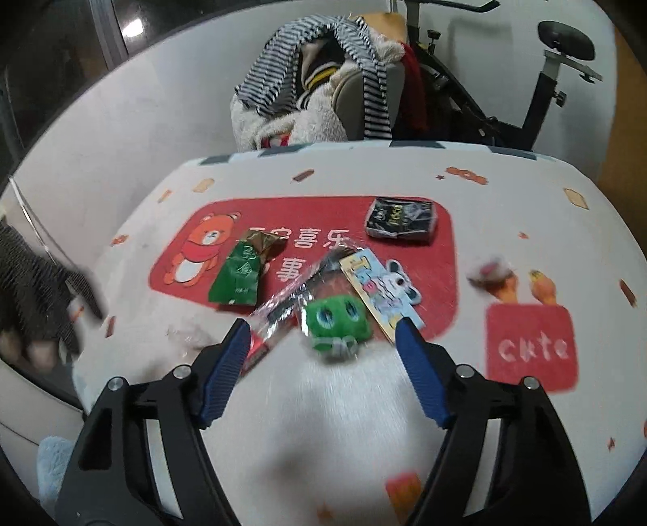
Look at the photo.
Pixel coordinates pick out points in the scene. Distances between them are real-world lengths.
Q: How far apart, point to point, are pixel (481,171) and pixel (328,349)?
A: ~12.5 inches
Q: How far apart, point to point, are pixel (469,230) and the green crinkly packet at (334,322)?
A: ~6.7 inches
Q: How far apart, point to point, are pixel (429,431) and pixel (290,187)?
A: ~13.2 inches
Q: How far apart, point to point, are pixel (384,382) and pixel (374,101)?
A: ~24.5 inches
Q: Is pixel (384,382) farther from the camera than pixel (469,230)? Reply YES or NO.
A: NO
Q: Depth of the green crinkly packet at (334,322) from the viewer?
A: ~6.6 inches
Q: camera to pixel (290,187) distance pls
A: ~13.9 inches
